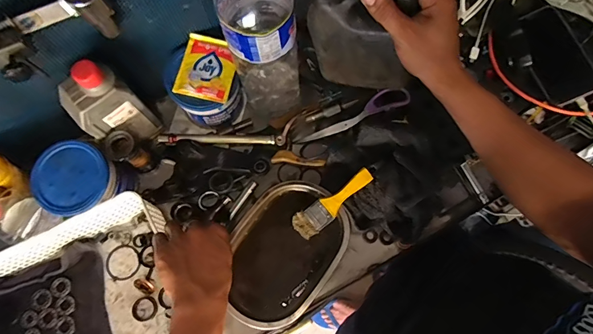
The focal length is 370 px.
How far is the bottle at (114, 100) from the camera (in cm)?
52.4
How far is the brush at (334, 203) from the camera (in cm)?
56.9
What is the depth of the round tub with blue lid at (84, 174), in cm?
53.6
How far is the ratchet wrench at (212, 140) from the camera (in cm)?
59.4
